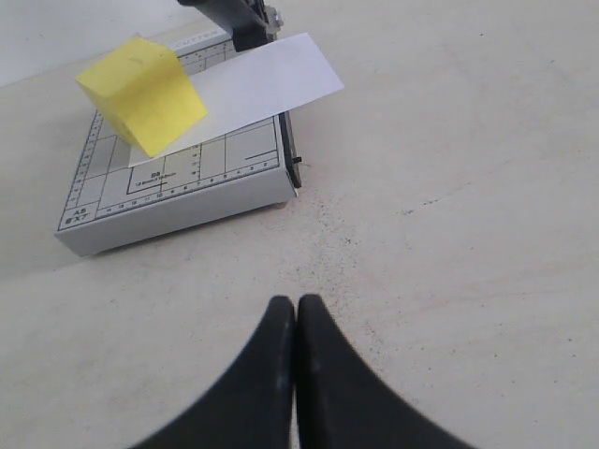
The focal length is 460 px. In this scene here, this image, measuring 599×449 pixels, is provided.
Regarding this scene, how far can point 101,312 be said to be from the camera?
0.329m

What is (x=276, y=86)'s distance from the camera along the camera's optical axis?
0.382m

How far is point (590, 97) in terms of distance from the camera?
324mm

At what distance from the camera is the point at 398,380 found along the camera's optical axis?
0.783 ft

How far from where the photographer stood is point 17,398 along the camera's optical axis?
30.2 cm

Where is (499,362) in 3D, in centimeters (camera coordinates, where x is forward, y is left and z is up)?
(23.0, -10.0, -7.8)

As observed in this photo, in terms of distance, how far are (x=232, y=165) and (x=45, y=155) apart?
0.905 ft

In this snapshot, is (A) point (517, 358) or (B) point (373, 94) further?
(B) point (373, 94)

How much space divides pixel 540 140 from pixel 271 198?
7.37 inches

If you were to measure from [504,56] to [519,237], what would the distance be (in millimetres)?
180

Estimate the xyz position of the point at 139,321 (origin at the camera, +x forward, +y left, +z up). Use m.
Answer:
(0.314, 0.107, -0.079)

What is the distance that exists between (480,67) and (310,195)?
17.8cm

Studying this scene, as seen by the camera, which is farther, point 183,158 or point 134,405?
point 183,158

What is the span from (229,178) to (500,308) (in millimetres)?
188

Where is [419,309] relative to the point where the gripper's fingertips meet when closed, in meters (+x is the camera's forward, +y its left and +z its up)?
(0.140, -0.069, -0.027)

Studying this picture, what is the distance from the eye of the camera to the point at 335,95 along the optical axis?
412 mm

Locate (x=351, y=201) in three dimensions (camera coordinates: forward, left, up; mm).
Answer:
(327, -38, 3)

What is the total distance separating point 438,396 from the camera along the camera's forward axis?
0.749 feet

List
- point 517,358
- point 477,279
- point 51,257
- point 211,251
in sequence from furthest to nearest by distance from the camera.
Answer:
point 51,257 > point 211,251 > point 477,279 > point 517,358

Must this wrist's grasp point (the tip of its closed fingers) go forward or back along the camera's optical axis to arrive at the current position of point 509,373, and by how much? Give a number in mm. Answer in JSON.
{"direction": "forward", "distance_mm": 105}

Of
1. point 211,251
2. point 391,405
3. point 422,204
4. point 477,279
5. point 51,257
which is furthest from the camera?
point 51,257

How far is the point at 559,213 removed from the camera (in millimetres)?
273

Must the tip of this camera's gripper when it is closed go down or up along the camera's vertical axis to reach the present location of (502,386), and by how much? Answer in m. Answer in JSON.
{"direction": "down", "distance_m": 0.055}

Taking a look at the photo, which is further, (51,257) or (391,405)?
(51,257)

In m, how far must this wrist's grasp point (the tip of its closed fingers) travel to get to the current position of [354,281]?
0.168

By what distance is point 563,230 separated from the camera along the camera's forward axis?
266 mm

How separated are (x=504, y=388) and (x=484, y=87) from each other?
0.232 meters
